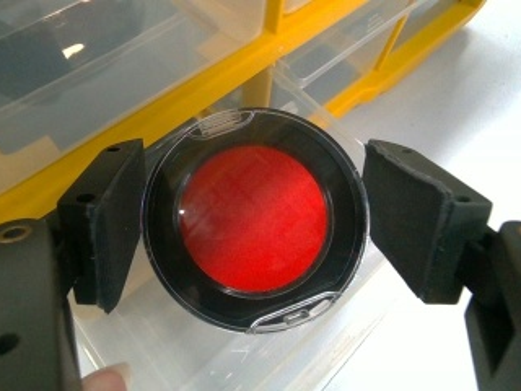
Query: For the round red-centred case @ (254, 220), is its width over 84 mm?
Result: nope
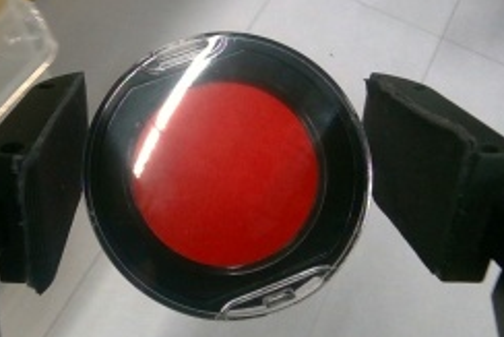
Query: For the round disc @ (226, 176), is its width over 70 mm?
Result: nope
